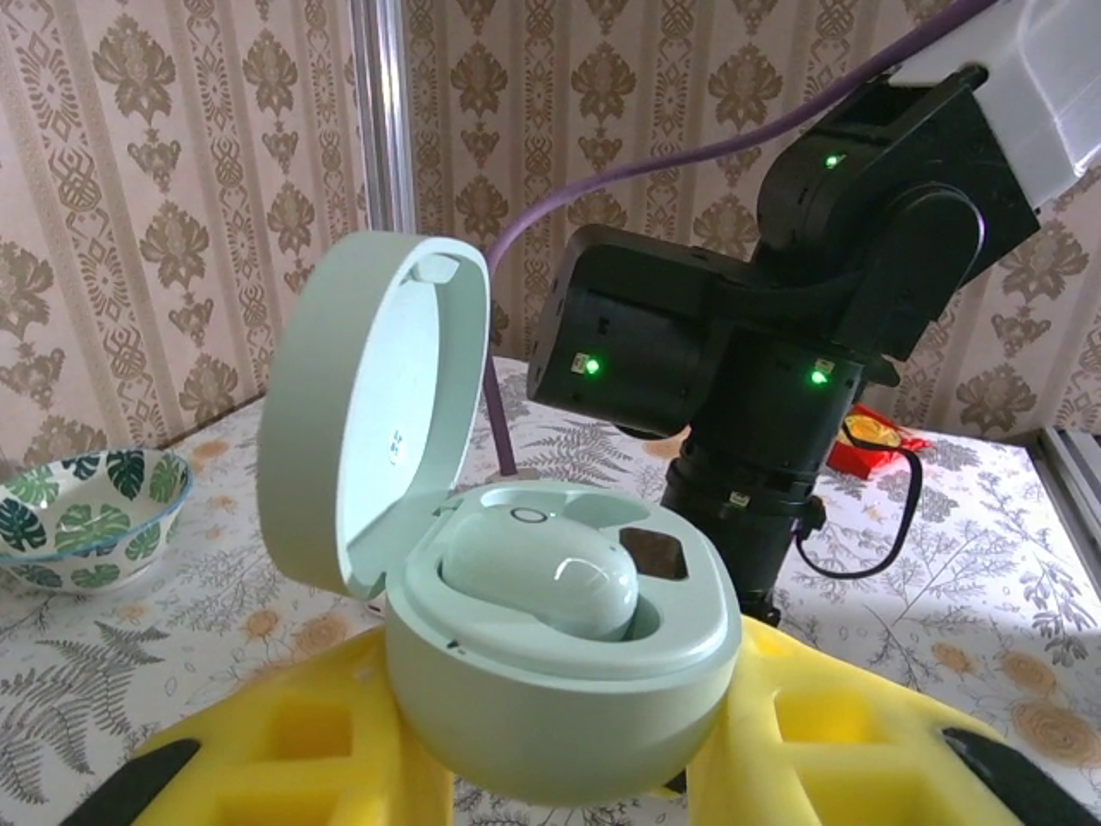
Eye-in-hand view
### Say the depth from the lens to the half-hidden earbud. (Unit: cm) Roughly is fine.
8 centimetres

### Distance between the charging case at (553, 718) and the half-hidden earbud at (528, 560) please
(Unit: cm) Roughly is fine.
2 centimetres

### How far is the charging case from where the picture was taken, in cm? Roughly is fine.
7 centimetres

